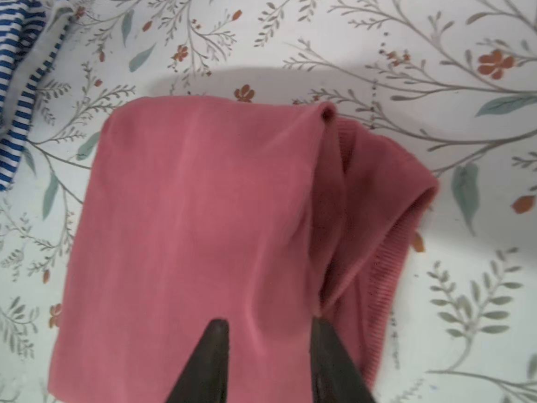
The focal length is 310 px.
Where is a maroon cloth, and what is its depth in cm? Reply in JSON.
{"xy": [252, 211], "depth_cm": 14.2}
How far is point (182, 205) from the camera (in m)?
0.17
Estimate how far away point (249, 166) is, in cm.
14.9
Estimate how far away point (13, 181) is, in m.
0.29
